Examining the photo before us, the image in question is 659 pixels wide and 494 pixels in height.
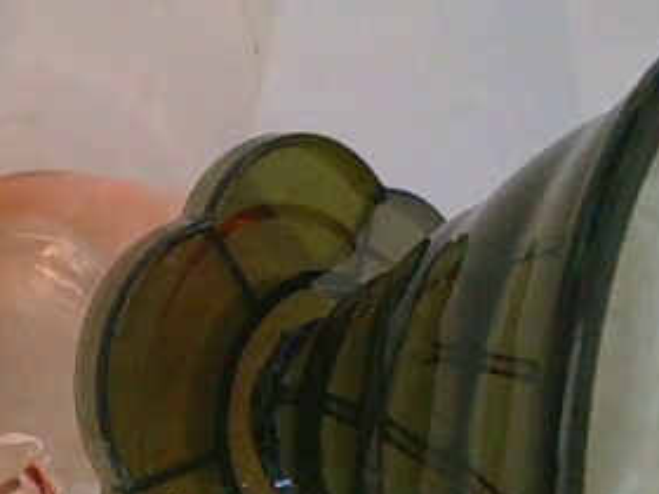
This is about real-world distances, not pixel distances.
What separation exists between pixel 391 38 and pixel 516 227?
26.3 centimetres

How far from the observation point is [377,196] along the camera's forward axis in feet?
0.590

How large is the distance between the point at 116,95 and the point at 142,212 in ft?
0.109

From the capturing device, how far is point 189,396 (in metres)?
0.142

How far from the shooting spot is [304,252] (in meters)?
0.164

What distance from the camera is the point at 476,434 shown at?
97 mm

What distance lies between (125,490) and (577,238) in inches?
3.02

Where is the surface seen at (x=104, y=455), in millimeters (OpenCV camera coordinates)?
(-33, 31, 132)

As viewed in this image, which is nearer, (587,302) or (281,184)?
(587,302)

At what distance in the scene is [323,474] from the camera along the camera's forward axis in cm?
13.6

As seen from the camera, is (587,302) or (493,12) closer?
(587,302)

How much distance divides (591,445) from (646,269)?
0.053 feet

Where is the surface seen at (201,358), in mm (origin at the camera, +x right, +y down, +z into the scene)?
(-20, 18, 144)

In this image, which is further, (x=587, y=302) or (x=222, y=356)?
(x=222, y=356)

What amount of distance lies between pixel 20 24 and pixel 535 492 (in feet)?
0.616

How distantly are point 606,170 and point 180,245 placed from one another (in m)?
0.071

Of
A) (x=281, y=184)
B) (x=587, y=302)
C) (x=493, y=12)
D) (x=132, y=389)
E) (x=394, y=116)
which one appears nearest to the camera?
(x=587, y=302)

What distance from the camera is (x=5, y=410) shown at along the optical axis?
0.212 meters

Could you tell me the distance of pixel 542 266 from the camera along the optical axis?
0.306 feet

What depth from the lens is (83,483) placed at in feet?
0.483

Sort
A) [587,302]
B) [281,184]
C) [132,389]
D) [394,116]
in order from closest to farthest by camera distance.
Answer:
[587,302] → [132,389] → [281,184] → [394,116]

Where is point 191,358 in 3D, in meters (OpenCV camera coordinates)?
(-0.022, 0.017, 0.143)

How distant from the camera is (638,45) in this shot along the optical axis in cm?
53.0
